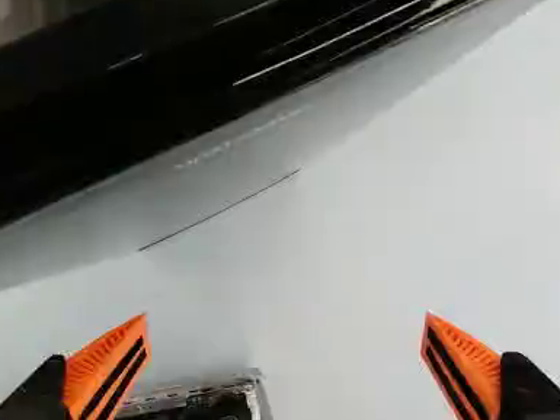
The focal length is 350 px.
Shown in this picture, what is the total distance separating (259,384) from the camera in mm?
775

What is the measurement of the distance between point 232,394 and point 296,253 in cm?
38.4

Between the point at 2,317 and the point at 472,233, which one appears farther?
the point at 472,233

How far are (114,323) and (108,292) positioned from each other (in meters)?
0.078

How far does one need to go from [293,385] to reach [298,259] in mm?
345

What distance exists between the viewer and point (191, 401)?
0.765 meters

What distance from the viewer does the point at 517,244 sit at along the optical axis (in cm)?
103.6

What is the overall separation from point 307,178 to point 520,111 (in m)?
0.686

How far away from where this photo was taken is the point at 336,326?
3.027 feet

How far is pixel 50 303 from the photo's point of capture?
2.651 feet

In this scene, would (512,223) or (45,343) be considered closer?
(45,343)

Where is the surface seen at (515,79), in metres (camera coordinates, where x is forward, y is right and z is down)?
(1.062, 0.698, -0.384)

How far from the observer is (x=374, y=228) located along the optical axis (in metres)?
0.959

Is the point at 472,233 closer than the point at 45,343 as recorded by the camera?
No

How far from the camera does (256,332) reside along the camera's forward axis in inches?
34.84

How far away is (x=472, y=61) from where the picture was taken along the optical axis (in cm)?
103.2

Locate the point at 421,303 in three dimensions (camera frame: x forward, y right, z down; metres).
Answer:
(0.971, 0.408, 0.270)
